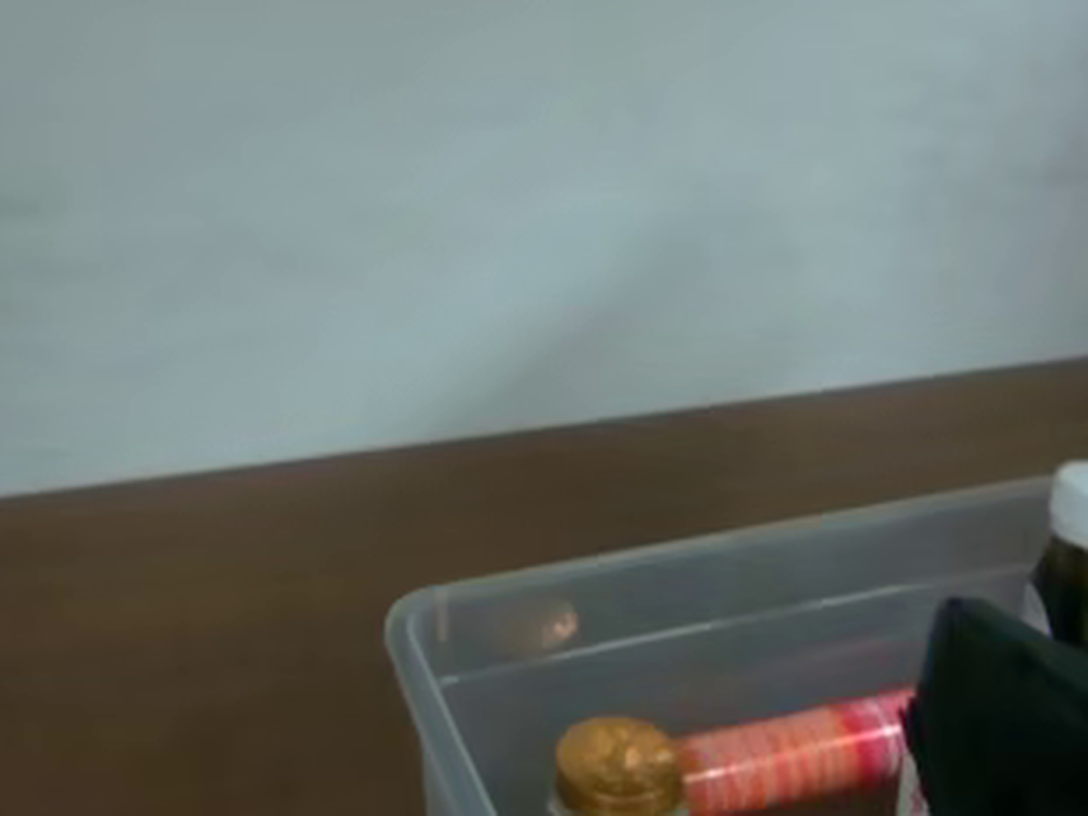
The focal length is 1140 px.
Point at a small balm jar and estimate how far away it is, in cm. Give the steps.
Position in the image: (620, 782)
Endpoints: (550, 801), (683, 801)
Apparent size = 683 − 550 = 133 px
True size ≈ 4.1 cm
Distance = focal length × true size / apparent size = 1140 × 4.1 / 133 = 35.1 cm
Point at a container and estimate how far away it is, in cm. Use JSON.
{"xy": [729, 628], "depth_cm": 39.7}
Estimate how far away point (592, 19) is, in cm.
63.1
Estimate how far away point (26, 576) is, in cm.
56.5
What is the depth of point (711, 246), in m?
0.688
